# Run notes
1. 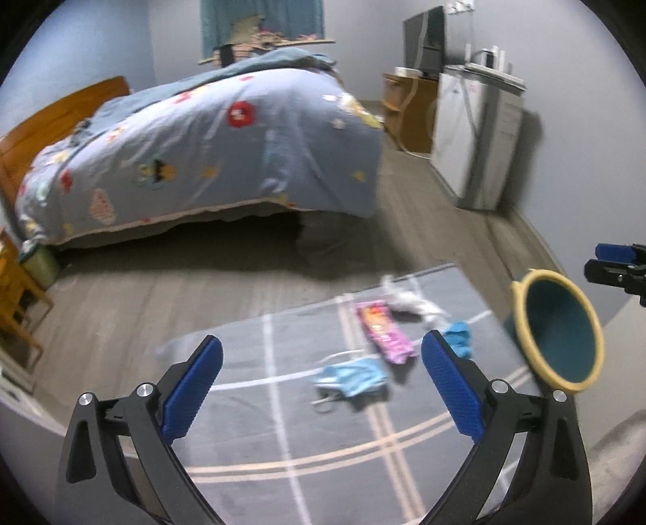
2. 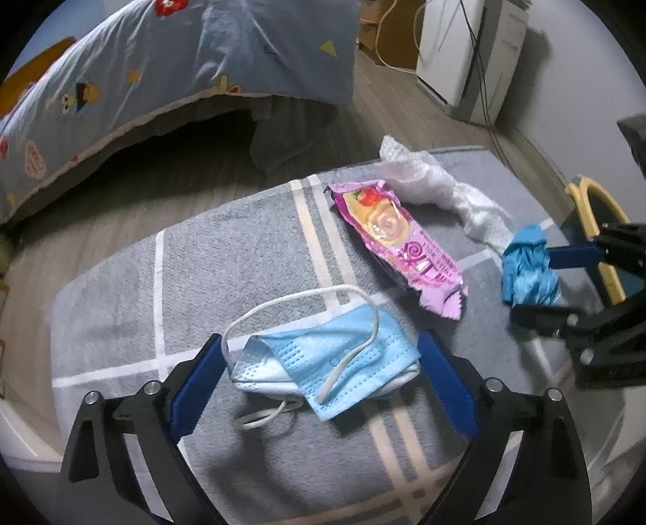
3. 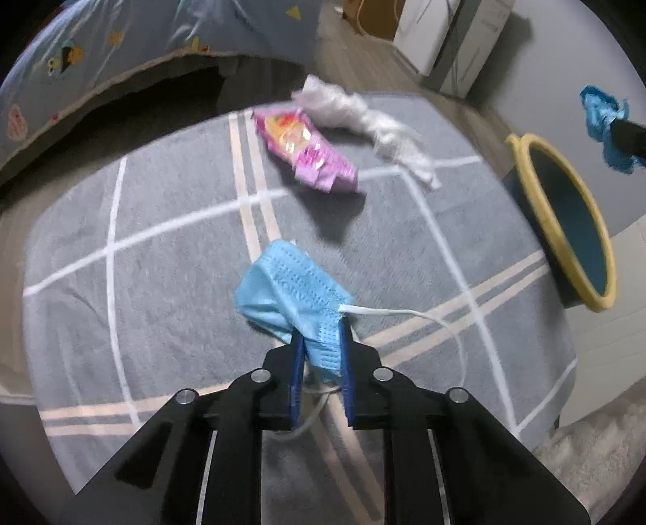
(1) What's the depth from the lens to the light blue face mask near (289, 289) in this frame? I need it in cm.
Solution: 11.8
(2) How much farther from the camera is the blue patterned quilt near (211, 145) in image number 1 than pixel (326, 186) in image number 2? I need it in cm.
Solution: 37.9
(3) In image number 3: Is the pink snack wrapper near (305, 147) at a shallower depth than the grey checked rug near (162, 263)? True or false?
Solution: False.
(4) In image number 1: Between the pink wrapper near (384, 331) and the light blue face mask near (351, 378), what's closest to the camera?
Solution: light blue face mask
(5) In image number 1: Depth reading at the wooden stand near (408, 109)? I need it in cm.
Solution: 119.7
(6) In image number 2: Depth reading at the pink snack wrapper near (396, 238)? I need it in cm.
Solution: 14.5
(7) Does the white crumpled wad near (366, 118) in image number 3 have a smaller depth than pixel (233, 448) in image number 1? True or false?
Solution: True.
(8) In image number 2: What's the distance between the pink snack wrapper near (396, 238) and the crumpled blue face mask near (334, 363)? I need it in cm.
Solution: 8.3
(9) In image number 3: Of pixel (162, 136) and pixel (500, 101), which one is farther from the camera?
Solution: pixel (500, 101)
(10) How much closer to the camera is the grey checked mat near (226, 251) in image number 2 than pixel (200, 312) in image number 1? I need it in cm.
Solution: 49.4
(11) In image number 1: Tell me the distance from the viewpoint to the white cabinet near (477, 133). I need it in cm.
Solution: 70.7
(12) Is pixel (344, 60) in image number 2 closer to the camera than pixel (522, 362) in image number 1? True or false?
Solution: False.
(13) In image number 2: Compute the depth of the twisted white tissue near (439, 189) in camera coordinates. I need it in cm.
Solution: 15.6
